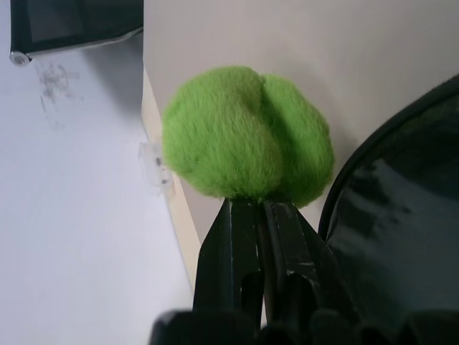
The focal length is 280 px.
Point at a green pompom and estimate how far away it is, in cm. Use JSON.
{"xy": [244, 136], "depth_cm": 8.5}
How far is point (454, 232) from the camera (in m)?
0.102
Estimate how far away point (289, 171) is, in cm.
9.4
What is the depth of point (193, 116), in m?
0.089
